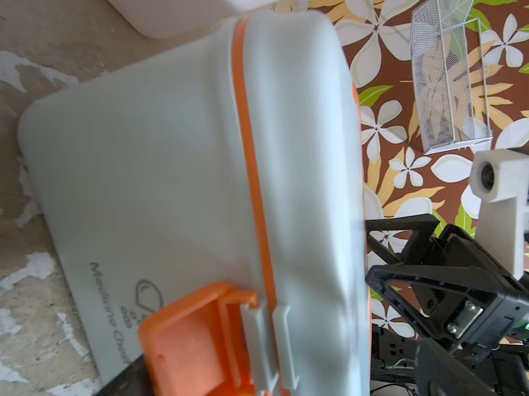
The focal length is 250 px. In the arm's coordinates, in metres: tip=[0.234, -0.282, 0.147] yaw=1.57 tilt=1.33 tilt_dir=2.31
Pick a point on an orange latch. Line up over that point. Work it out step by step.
Orange latch: pixel (201, 351)
Going straight down, the gripper lands at: (113, 336)
Error right in the picture ~ -0.024 m (measured in the arm's xy plane; from this camera angle, the point appears right of the landing spot)
Error up in the picture ~ 0.004 m
Picture right, in the arm's axes = (cos(yaw), sin(yaw)) = (cos(1.57), sin(1.57)) = (0.001, 1.000)
Picture up, in the arm's axes = (-sin(yaw), cos(yaw)) = (-1.000, 0.001)
Move = error right * picture right + error up * picture up = -0.024 * (0.001, 1.000) + 0.004 * (-1.000, 0.001) = (-0.004, -0.024) m
Goal = tip + move = (0.234, -0.282) + (-0.004, -0.024) = (0.230, -0.306) m
Distance to move = sqrt((-0.004)**2 + (-0.024)**2) = 0.024 m
Lined up before moving (within 0.02 m)? 0.024 >= 0.02, so no
